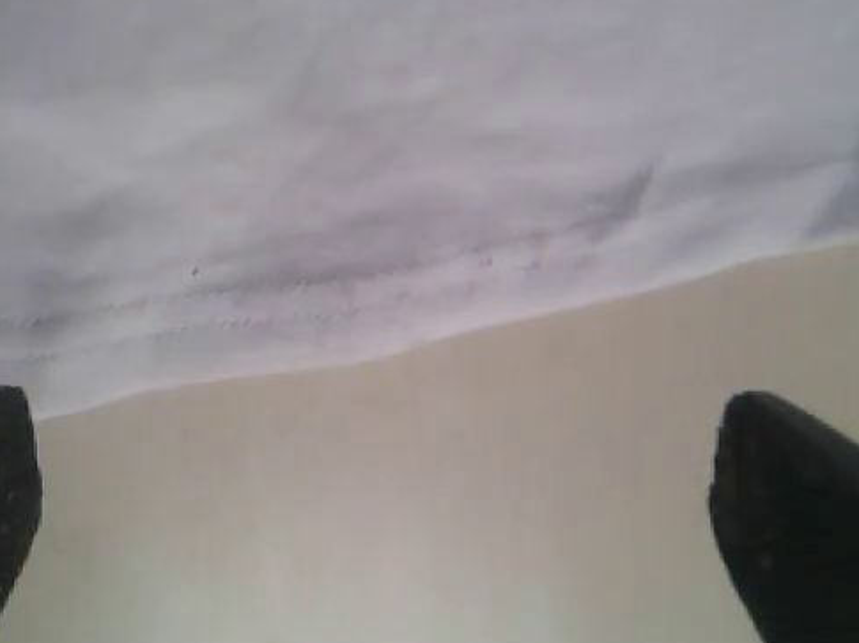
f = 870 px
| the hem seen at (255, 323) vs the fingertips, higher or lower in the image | higher |
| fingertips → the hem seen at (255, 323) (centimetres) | 7.7 |
